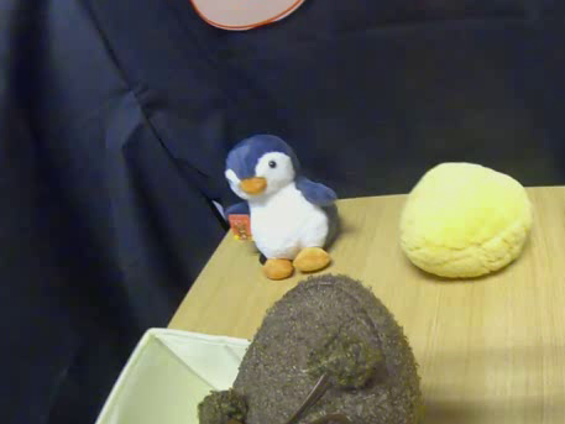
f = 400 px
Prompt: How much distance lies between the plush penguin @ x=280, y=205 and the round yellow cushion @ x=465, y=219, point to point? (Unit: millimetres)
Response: Somewhere around 262 millimetres.

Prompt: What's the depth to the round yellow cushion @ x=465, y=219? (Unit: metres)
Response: I'd say 0.419 metres.

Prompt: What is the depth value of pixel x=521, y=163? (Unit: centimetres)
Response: Pixel x=521, y=163 sits about 60.6 centimetres away.

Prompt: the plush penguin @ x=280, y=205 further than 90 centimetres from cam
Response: No

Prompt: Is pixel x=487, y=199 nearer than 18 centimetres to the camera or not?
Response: No

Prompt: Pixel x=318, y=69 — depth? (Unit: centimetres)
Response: Estimated at 70.7 centimetres.

